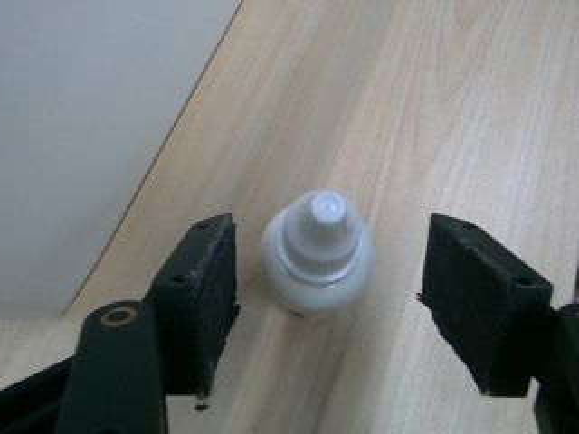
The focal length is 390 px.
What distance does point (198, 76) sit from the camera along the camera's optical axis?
0.172 m

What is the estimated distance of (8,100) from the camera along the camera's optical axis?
8.5 cm

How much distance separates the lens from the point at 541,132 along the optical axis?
171 millimetres

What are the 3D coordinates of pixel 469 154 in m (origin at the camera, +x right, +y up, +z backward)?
(0.078, 0.027, -0.168)

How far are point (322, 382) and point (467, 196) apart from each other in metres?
0.095

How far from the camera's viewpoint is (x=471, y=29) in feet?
0.618

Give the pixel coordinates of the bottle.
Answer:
[317,254]

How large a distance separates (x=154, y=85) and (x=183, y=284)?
0.096 metres

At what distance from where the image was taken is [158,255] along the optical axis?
0.506ft

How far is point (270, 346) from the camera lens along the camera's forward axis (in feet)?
0.474

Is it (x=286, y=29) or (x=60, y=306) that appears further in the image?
(x=286, y=29)

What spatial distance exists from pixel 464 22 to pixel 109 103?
0.168 meters

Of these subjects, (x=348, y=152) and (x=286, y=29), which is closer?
(x=348, y=152)

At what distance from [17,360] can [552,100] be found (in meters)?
0.246

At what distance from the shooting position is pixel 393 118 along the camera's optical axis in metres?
0.173

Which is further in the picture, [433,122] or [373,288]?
[433,122]

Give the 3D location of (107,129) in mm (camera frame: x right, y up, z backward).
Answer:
(-56, 27, -123)

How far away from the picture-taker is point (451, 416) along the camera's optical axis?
0.137 meters
